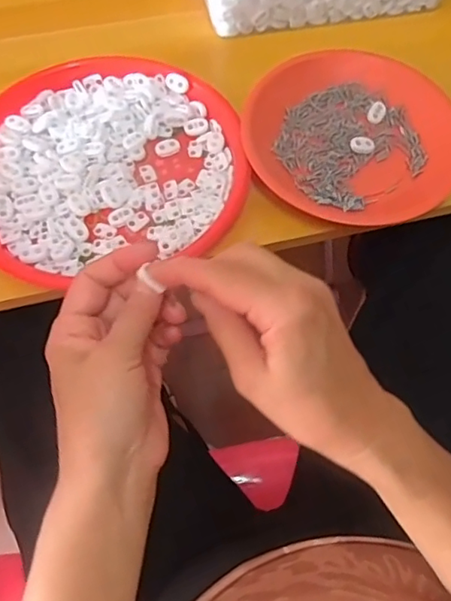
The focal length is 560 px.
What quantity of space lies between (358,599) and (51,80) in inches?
19.49

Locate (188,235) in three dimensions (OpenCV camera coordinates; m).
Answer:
(-0.029, -0.053, 0.467)

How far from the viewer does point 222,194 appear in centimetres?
48.1

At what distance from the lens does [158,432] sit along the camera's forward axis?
31.8 centimetres

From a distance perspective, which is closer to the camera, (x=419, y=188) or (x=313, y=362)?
(x=313, y=362)

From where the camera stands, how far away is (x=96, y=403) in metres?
0.289

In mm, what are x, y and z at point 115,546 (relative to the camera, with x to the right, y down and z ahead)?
(-55, 126, 291)

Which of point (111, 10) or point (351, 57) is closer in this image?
point (351, 57)

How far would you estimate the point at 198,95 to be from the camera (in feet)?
1.702

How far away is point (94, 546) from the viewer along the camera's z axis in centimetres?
28.3

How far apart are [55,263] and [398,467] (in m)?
0.307

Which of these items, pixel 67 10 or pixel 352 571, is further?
pixel 67 10

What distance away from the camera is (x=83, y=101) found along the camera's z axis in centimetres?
52.2

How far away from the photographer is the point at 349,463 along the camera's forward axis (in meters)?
0.290

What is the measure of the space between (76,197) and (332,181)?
8.57 inches

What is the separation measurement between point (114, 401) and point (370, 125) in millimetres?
365

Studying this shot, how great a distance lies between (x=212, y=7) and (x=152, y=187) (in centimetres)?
20.1

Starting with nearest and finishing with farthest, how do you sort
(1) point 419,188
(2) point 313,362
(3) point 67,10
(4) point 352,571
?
(2) point 313,362 < (4) point 352,571 < (1) point 419,188 < (3) point 67,10

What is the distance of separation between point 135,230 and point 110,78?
0.159m

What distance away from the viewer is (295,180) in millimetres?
491

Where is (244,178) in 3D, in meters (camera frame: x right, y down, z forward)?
(0.018, -0.103, 0.475)

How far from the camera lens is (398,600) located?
340mm

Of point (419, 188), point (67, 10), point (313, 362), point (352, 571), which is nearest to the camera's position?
point (313, 362)
